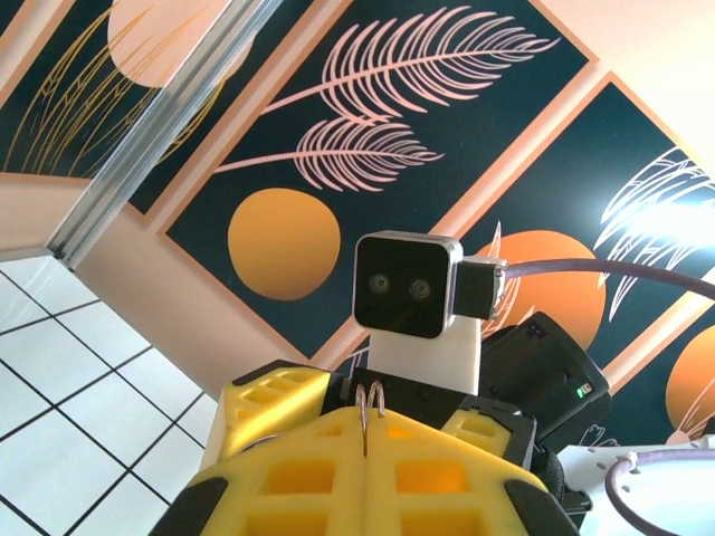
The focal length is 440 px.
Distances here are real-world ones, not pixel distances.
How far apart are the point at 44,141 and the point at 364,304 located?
1.696ft

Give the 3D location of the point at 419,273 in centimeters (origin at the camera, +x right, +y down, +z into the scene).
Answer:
(2.7, 0.1, 18.4)

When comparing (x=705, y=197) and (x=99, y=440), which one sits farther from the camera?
(x=705, y=197)

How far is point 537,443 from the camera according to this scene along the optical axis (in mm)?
248

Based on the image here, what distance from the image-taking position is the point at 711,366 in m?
0.679

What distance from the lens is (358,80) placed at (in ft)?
2.117

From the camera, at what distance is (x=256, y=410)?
135 millimetres

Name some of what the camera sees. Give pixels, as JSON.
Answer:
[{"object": "keyring", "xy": [374, 393]}]

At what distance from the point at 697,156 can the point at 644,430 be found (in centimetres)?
42.8

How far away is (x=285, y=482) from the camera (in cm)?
7.1

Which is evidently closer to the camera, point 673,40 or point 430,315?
point 430,315

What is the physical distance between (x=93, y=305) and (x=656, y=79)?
0.851m

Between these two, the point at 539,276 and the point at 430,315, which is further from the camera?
the point at 539,276

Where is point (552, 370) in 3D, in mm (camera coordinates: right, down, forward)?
(104, 53, 232)

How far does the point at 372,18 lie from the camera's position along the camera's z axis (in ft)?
2.065

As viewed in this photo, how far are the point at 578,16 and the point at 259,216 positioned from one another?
53.8 cm

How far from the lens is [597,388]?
0.758 ft

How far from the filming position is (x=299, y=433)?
78 millimetres
